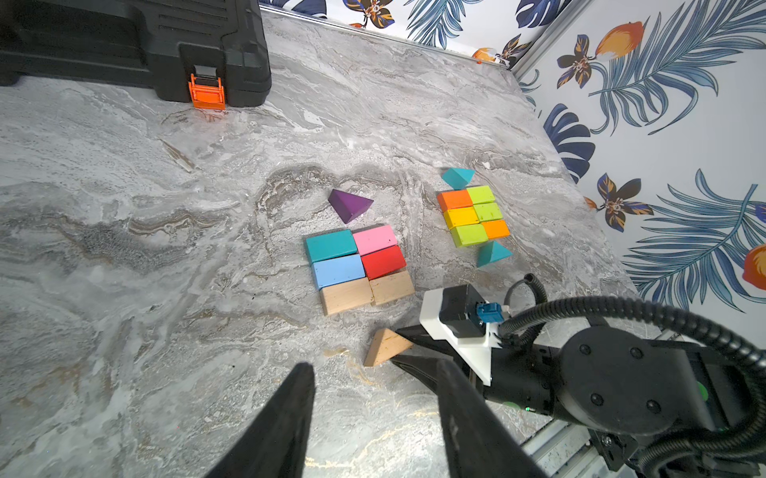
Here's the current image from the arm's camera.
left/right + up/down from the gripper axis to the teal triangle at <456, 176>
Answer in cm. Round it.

Right: 14 cm / down: 5 cm

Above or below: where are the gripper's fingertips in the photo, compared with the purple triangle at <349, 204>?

Below

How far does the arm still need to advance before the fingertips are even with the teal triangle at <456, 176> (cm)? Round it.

39 cm

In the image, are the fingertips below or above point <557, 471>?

Above

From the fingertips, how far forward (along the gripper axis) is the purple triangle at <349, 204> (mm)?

275 mm

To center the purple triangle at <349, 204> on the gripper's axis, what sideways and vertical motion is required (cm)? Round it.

Left: 4 cm / down: 5 cm

